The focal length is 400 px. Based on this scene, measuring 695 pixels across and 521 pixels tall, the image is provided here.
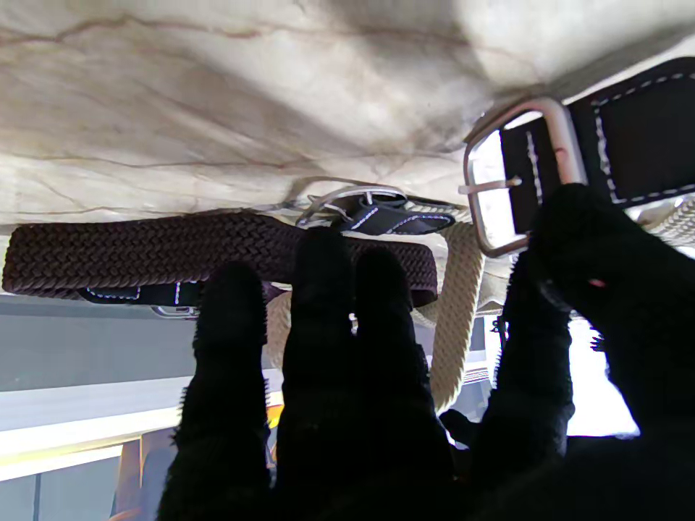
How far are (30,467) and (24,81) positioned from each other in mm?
385

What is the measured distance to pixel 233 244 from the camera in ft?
0.617

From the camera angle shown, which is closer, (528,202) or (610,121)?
(610,121)

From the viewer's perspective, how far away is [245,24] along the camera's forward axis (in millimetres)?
87

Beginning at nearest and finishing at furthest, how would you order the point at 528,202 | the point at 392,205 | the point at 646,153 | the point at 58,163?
1. the point at 646,153
2. the point at 528,202
3. the point at 58,163
4. the point at 392,205

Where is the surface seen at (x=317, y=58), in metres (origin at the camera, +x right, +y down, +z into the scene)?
(-0.007, -0.049, 0.096)

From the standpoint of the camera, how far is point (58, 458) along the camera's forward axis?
0.373m

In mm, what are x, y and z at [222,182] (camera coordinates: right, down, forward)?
(-48, -31, 162)

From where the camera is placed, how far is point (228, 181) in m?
0.162

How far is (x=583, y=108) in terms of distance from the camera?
0.102 m

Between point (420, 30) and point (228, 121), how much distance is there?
62 mm

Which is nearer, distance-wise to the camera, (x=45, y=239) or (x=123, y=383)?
(x=45, y=239)

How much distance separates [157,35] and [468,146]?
9.5 cm

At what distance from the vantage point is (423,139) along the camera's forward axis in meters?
0.134

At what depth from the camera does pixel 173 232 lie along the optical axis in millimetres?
197

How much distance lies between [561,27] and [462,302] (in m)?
0.138

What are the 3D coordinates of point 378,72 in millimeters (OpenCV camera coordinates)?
(8, -48, 102)

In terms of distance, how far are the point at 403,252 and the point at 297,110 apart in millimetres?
158

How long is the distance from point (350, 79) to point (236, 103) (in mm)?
33

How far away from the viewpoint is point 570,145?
103 mm

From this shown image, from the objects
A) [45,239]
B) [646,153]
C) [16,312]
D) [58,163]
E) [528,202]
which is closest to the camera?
[646,153]

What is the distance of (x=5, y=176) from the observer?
15.2 centimetres

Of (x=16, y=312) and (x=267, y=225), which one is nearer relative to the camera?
(x=267, y=225)
